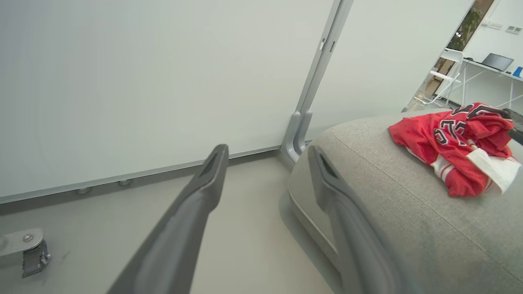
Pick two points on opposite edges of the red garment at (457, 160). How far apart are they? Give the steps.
Actual span ≈ 16.0 cm
Opposite edges: (448, 111), (465, 196)
Span in pixels = sqrt((465 - 448)^2 + (196 - 111)^2) = 87 px
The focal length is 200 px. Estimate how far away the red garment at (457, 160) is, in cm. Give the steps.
Depth = focal length * actual span / span in pixels = 200 * 16.0 / 87 = 36.8 cm
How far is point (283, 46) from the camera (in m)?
0.557
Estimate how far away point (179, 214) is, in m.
0.068
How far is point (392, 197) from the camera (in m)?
0.359
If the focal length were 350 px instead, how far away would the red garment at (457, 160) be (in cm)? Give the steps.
Depth = focal length * actual span / span in pixels = 350 * 16.0 / 87 = 64.4 cm
